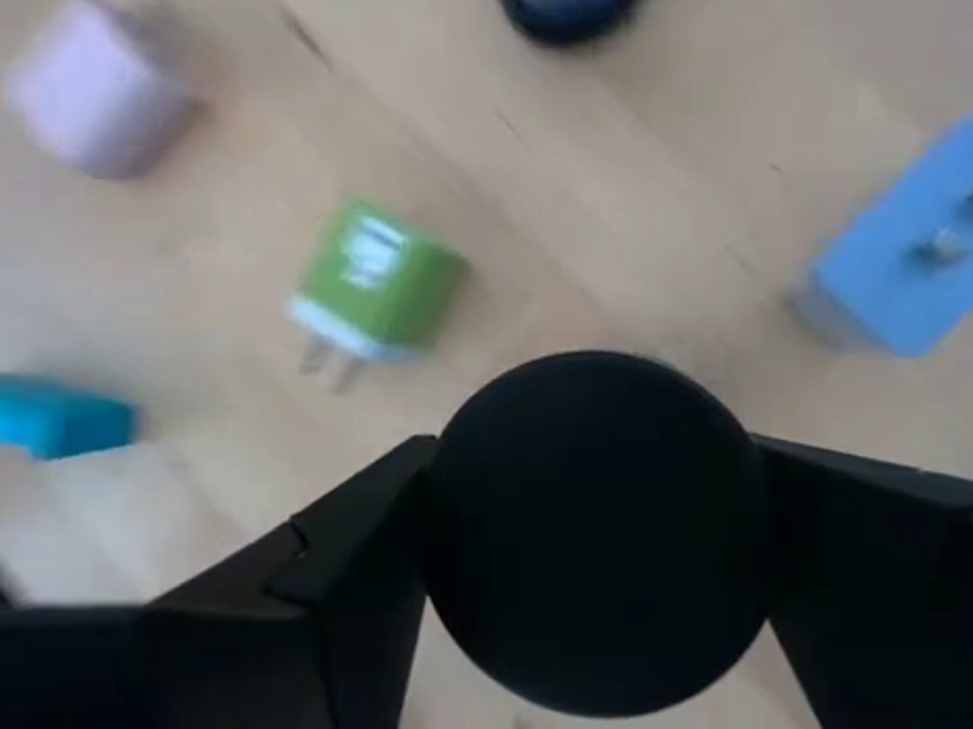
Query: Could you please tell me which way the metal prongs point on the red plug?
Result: The plug with the visible prongs is green and white rather than red, and its prongs point towards the bottom of the photo.
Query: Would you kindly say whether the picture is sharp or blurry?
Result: The picture is rather blurry, especially around the objects on the surface.
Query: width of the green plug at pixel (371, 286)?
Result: ~0.04 m.
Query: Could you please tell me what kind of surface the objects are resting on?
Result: They are resting on a light, wood-look surface.
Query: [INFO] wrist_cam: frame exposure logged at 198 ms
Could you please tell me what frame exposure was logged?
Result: 198 ms
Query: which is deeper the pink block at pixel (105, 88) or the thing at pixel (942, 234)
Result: The pink block.
